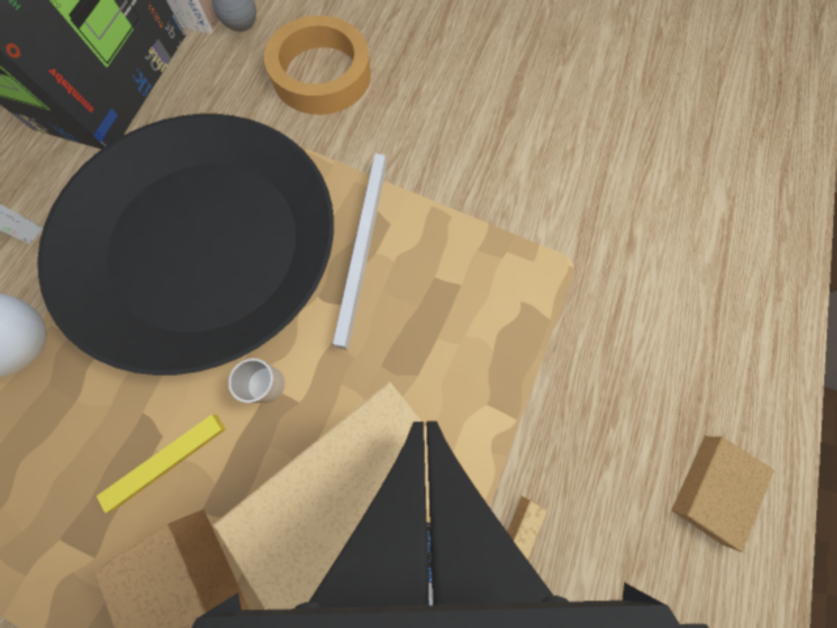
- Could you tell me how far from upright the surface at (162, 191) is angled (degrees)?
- about 90°
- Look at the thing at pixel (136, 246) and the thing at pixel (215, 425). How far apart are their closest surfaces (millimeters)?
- about 36 millimeters
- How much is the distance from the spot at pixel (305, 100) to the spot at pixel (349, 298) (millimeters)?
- about 214 millimeters
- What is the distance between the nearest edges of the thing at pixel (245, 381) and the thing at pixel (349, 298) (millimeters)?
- about 48 millimeters
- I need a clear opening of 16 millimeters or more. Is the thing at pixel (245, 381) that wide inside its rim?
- yes
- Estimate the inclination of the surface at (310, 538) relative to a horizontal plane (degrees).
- about 0°
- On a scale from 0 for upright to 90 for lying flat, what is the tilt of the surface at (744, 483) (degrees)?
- about 90°
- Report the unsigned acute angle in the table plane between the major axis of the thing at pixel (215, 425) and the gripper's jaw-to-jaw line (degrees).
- about 36°
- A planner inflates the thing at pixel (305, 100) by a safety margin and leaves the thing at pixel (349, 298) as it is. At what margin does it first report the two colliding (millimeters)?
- about 78 millimeters
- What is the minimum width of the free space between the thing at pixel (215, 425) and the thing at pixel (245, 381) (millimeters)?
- about 29 millimeters
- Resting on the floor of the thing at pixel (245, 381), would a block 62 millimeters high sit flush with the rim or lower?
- no
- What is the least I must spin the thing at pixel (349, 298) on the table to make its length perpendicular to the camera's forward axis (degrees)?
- about 81°
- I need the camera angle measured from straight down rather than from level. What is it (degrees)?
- about 16°
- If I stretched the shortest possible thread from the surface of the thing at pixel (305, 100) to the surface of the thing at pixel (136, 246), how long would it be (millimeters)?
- about 46 millimeters
